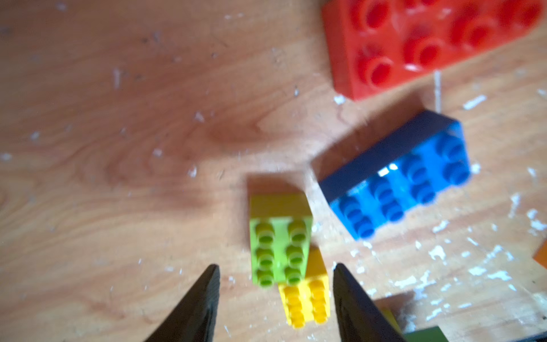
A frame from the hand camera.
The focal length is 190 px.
If someone denied that the red studded plastic brick at (x=390, y=39) is nearer the camera than the yellow brick at (x=304, y=298), would they be wrong or right?
wrong
Pulled directly away from the camera, would the red studded plastic brick at (x=390, y=39) lead the way ahead of the yellow brick at (x=304, y=298)?
no
Which way should the red studded plastic brick at (x=390, y=39) slide to reach the nearer side edge of the photo, left or right?
right
A hand sweeping in sideways from the right side of the frame would come level with which one first, the yellow brick at (x=304, y=298) or the red studded plastic brick at (x=390, y=39)?
the red studded plastic brick
